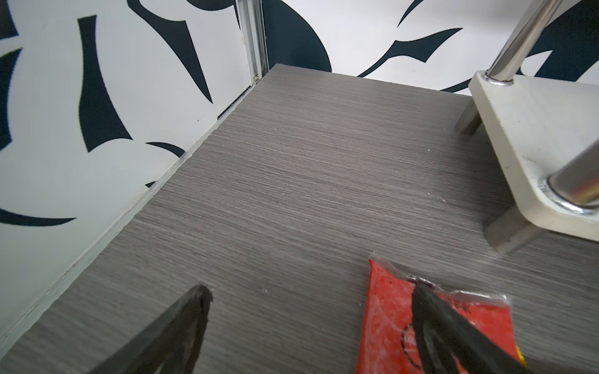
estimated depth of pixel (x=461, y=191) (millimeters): 221
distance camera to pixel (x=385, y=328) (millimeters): 120
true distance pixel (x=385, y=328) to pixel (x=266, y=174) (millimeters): 171
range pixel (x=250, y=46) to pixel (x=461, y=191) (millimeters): 423
